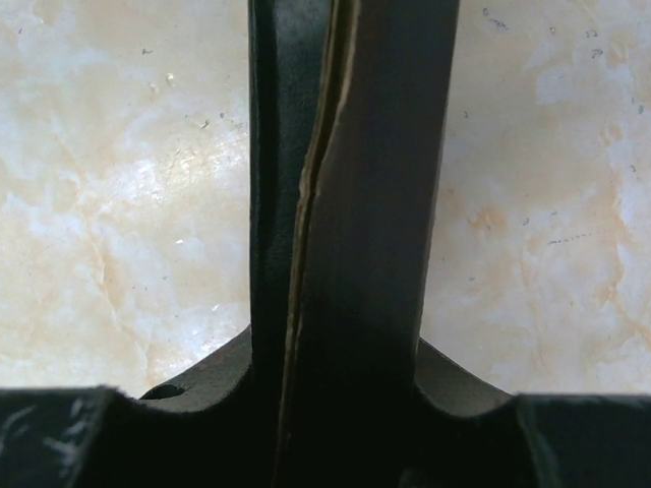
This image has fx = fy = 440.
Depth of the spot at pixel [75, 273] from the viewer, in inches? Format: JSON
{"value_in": 6.5}

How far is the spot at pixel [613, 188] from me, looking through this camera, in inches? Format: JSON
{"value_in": 6.6}

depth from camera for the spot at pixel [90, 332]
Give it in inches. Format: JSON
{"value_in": 6.7}

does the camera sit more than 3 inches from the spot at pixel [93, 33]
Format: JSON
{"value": true}

